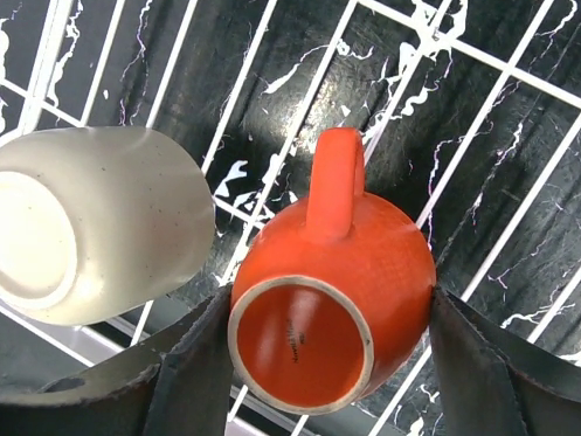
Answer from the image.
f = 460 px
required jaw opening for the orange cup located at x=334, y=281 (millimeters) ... 54
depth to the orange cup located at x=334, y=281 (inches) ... 4.3
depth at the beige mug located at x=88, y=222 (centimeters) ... 12.5
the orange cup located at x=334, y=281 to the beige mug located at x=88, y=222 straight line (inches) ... 2.8
